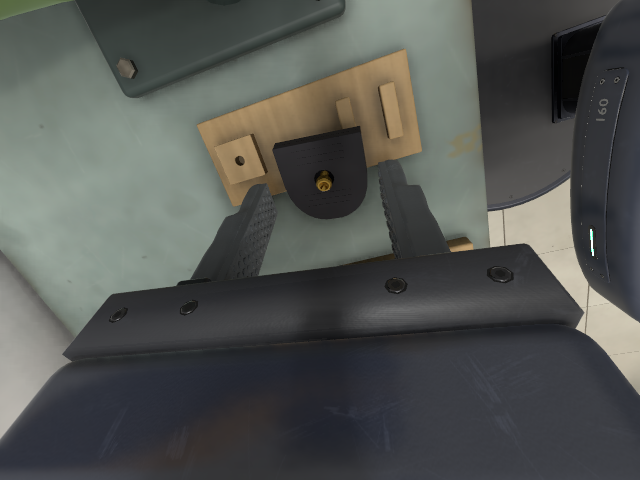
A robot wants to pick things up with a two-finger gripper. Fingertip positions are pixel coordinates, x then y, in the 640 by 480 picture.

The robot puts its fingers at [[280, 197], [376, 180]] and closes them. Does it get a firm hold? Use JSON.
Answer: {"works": true}

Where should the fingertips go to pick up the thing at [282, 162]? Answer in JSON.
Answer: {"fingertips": [[266, 176], [383, 154]]}

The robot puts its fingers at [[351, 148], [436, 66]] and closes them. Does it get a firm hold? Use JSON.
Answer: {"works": false, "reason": "blocked"}

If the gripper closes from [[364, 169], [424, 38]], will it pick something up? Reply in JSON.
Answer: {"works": false, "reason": "blocked"}

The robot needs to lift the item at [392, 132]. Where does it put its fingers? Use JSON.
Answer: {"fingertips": [[377, 60], [398, 156]]}

